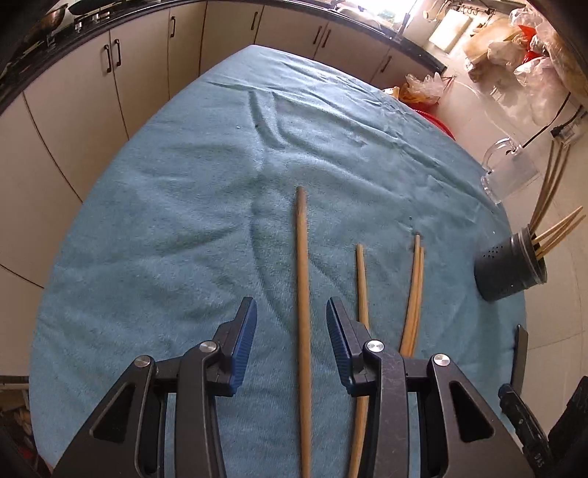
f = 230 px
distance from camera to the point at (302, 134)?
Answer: About 226 millimeters
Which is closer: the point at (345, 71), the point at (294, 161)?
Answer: The point at (294, 161)
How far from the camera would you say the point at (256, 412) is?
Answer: About 114 millimeters
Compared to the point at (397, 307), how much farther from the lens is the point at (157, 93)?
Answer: About 662 millimeters
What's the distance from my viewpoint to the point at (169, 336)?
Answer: About 118 millimeters
